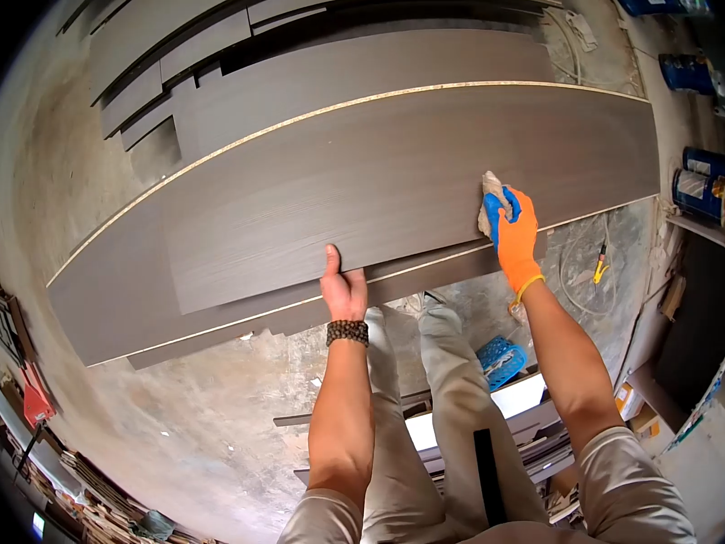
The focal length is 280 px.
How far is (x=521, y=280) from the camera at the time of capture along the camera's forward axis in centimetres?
40.5

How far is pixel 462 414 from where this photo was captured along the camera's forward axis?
0.457m

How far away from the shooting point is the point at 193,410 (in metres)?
1.105

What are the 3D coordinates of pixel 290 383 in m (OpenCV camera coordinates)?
(-0.303, 0.457, 1.070)

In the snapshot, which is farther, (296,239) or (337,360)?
(296,239)

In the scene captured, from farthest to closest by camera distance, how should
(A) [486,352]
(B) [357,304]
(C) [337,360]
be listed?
(A) [486,352] → (B) [357,304] → (C) [337,360]

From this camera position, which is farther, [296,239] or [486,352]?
[486,352]

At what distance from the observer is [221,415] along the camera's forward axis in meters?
1.146

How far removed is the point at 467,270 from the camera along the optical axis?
68.0 centimetres

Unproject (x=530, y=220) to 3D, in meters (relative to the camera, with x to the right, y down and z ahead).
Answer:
(0.281, -0.090, 0.403)

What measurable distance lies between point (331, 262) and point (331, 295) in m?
0.062

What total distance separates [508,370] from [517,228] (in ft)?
3.032

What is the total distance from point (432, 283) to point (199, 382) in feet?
3.542

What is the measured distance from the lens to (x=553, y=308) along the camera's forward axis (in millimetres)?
338

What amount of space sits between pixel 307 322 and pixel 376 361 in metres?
0.210

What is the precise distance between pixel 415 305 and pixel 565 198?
579mm

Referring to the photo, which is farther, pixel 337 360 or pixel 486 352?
pixel 486 352

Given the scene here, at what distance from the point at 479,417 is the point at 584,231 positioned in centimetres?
99.6

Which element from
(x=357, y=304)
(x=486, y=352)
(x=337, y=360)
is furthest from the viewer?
(x=486, y=352)

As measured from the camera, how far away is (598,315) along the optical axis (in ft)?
3.694

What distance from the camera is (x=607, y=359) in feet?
4.130

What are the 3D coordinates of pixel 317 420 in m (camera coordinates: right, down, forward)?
(-0.068, 0.213, 0.359)

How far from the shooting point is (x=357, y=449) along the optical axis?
31.8 centimetres
